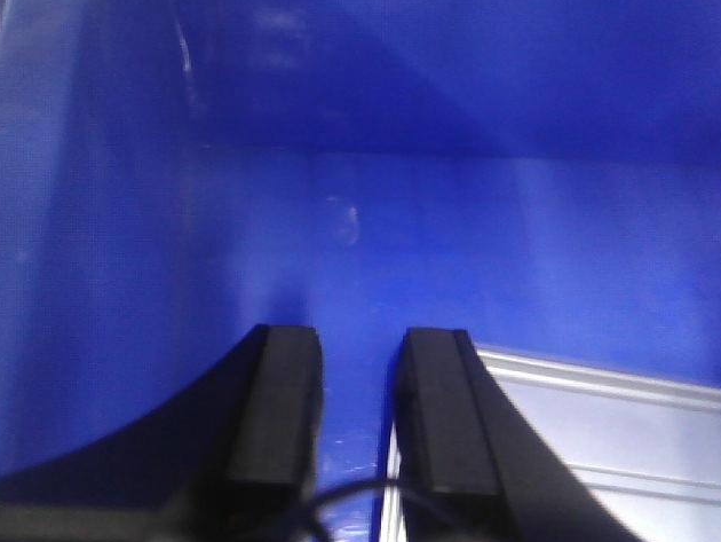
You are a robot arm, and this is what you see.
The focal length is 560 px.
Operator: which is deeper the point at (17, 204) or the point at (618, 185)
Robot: It's the point at (618, 185).
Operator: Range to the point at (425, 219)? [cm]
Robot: Roughly 34.0 centimetres from the viewpoint.
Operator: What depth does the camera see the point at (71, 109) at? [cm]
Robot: 13.6 centimetres or so.
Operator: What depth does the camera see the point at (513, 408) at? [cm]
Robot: The camera is 8.9 centimetres from the point at (513, 408).
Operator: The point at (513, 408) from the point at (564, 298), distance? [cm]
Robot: Estimated: 26.4 centimetres.
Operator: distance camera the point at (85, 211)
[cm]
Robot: It's 14.0 centimetres away.
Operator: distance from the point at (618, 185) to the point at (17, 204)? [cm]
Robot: My estimate is 35.1 centimetres.
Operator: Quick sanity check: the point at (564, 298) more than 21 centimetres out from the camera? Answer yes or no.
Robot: yes
